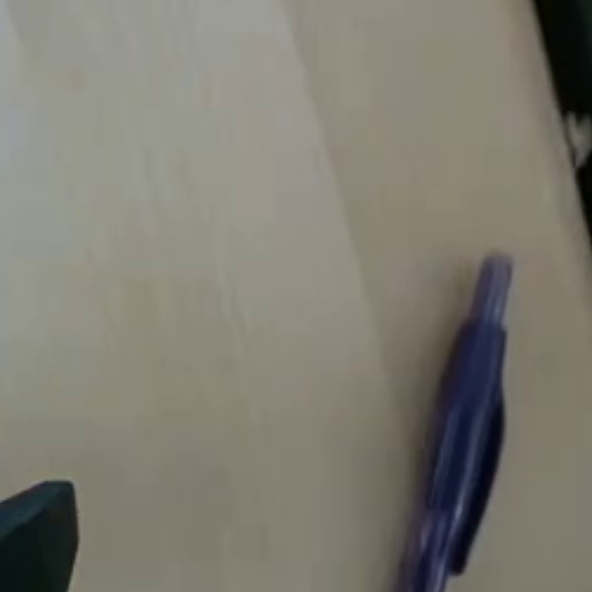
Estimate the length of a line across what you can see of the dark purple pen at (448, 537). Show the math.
Real size ~ 1.2 cm
Edges: (411, 528), (473, 543)
Size in pixels = sqrt((473 - 411)**2 + (543 - 528)**2) = 64 px
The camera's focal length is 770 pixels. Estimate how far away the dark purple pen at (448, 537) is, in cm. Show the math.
Distance = focal length * real size / size in pixels = 770 * 1.2 / 64 = 14.4 cm
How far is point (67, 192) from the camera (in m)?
0.13
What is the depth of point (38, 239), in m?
0.13
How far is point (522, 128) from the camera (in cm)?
14.5
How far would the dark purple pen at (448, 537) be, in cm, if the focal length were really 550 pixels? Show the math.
Distance = focal length * real size / size in pixels = 550 * 1.2 / 64 = 10.3 cm
